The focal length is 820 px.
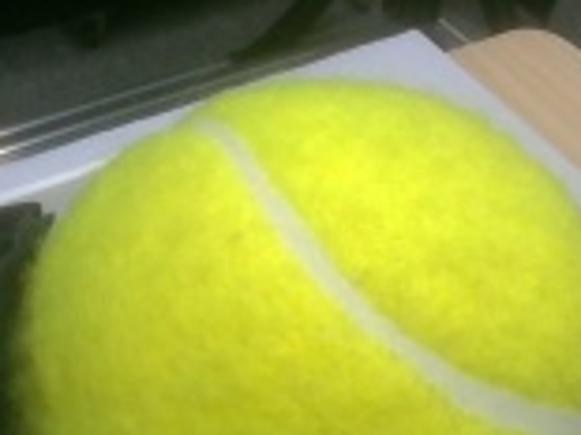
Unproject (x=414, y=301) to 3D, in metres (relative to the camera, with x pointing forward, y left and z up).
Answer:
(0.058, -0.009, -0.006)

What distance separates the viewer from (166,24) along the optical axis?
153.8cm

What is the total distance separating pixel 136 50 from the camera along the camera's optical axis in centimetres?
147.9

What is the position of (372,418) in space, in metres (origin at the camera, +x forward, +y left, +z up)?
(0.056, -0.005, -0.014)

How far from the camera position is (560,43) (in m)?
0.48

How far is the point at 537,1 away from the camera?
4.670 ft

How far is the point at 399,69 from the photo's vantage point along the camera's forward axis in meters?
0.42

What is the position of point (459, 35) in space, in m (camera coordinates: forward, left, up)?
(1.585, -0.322, 0.351)

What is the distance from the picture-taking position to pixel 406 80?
41.1 centimetres

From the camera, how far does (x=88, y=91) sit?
4.572ft

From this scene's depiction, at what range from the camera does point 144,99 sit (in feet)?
4.54

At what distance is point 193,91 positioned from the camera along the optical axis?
4.629 ft
